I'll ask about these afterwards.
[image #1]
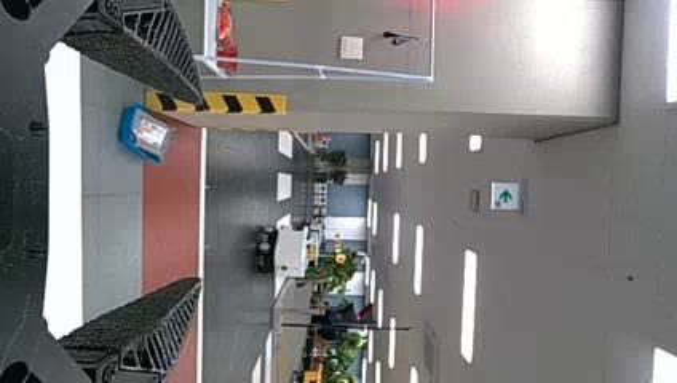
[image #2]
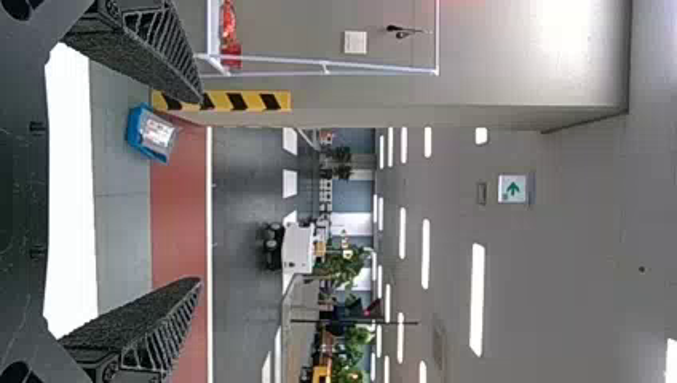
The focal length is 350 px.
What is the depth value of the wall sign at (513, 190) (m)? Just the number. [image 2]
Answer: 2.85
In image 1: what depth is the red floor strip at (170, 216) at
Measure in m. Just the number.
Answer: 2.28
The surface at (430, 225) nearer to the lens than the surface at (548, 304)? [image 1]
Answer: No
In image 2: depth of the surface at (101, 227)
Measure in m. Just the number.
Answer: 1.56
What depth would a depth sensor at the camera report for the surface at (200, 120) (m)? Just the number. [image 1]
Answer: 2.35
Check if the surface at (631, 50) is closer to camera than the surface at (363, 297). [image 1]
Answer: Yes
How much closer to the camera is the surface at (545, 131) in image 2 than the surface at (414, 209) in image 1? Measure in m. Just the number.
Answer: 4.14
